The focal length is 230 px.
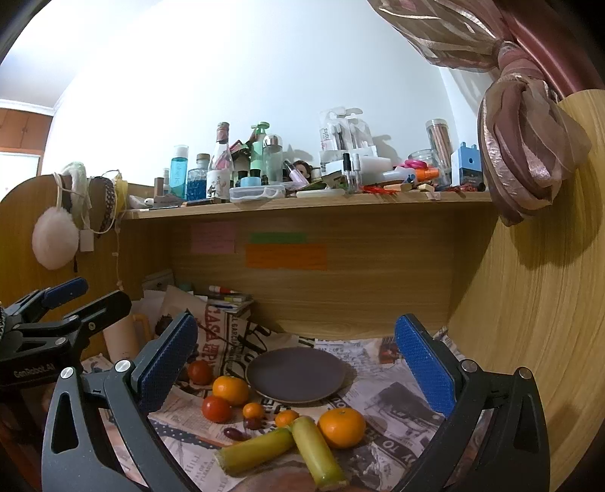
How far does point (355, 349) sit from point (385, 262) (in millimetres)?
222

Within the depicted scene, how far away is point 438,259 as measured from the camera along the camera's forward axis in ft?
1.559

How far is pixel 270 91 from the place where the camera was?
542mm

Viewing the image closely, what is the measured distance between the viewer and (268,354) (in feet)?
1.547

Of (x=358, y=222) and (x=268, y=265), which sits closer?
(x=358, y=222)

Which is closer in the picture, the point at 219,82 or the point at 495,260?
the point at 495,260

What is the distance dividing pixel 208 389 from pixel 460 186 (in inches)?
21.45

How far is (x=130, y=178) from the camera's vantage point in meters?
0.672

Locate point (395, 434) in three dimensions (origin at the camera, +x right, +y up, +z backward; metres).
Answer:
(0.134, -0.264, -0.231)

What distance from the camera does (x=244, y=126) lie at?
56.5 centimetres

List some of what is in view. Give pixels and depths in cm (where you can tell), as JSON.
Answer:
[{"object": "tied curtain", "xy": [526, 151]}, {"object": "dark round plate", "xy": [297, 375], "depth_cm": 40.9}]

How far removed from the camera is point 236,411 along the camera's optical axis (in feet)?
0.987

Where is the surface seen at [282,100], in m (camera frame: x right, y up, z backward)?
(-0.051, 0.390, -0.538)

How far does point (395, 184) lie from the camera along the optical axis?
12.98 inches

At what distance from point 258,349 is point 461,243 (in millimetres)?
523

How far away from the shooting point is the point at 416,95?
46.2 cm

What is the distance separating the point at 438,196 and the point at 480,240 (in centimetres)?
15.7

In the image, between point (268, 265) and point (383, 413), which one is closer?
point (383, 413)
